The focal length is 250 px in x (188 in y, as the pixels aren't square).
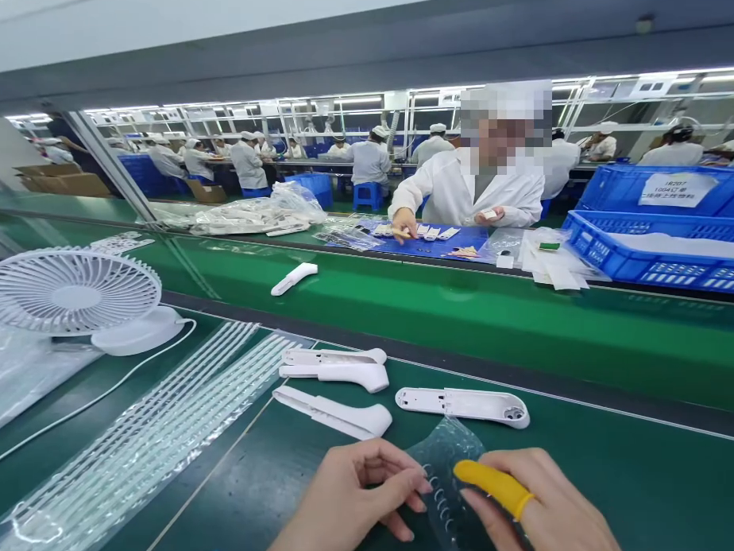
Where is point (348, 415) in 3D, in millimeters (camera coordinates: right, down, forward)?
(-19, 203, 274)

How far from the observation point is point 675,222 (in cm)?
68.2

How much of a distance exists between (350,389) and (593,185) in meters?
2.042

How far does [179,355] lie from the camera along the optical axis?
1.304ft

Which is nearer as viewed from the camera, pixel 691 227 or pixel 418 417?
pixel 418 417

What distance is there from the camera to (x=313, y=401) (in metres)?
0.291

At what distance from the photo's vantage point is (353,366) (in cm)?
32.7

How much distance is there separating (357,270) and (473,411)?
43.4 centimetres

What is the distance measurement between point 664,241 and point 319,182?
3.219 meters

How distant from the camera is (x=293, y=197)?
0.823 meters

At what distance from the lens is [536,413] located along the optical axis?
0.287 metres

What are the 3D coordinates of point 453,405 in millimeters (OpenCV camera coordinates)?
(102, 200, 284)

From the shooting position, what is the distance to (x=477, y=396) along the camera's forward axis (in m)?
0.289

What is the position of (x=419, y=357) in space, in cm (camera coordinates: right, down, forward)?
(7.8, 15.9, 35.9)

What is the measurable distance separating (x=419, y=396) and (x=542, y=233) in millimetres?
690

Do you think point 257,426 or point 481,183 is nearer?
point 257,426

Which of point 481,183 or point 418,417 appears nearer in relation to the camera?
point 418,417

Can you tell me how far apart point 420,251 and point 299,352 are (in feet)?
1.576

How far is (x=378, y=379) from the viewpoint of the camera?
0.314 metres

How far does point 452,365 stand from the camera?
34.2 cm

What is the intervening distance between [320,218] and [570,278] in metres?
0.807
